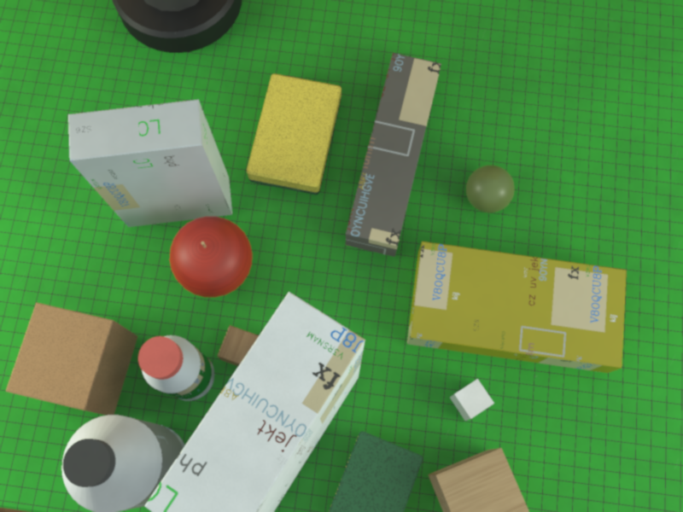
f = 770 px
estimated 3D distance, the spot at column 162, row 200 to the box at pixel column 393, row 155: 205 mm.
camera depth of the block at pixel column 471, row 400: 632 mm.
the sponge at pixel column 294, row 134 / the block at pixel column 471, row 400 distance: 284 mm.
